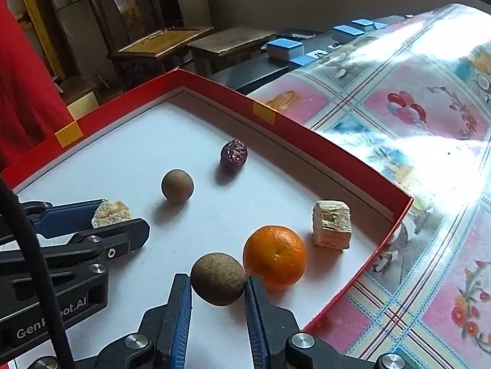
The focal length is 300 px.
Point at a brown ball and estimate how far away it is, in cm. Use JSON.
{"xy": [217, 278], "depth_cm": 11.7}
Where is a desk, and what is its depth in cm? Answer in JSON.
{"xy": [427, 117], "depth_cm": 23.6}
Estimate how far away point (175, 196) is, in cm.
19.4
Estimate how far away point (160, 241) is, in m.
0.19
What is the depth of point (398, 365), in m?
0.06
